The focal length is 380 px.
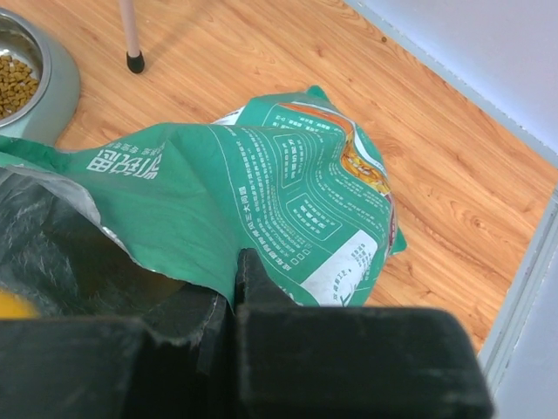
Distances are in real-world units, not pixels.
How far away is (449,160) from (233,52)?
330mm

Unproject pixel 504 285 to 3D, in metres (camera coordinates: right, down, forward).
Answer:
(0.307, 0.103, 0.531)

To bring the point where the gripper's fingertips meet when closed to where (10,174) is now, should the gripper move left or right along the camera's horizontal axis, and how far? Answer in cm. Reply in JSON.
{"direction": "left", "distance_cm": 8.7}

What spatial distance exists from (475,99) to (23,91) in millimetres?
609

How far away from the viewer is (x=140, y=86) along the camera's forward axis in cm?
43.6

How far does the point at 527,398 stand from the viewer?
0.518 m

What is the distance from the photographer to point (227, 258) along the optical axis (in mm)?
109

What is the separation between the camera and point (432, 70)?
559mm

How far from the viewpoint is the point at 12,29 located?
37.0 cm

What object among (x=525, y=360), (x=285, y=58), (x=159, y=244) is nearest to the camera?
(x=159, y=244)

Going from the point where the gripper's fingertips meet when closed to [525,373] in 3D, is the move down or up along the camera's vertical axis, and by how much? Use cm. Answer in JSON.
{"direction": "down", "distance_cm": 21.1}

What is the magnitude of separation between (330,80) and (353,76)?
36 mm

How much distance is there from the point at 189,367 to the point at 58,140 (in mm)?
437

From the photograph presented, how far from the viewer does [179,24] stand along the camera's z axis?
1.511ft

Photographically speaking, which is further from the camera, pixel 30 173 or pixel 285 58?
pixel 285 58

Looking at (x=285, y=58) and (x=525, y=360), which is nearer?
(x=285, y=58)

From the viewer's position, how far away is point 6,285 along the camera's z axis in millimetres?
133

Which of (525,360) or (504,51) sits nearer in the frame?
(504,51)

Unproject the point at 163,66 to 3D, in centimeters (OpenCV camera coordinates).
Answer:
(-14.2, -17.5, 44.7)

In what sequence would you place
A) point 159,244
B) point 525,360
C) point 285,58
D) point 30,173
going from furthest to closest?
1. point 525,360
2. point 285,58
3. point 30,173
4. point 159,244

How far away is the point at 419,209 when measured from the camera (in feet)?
1.682

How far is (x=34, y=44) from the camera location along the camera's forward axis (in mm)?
370

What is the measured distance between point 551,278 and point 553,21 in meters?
0.365

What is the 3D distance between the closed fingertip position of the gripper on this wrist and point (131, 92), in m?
0.361

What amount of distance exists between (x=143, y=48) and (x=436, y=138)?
40.8 cm

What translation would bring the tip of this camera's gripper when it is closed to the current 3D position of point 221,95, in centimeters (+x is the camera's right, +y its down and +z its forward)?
(-5.7, -15.9, 31.3)

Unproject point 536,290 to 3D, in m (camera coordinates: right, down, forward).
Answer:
(0.385, 0.121, 0.585)
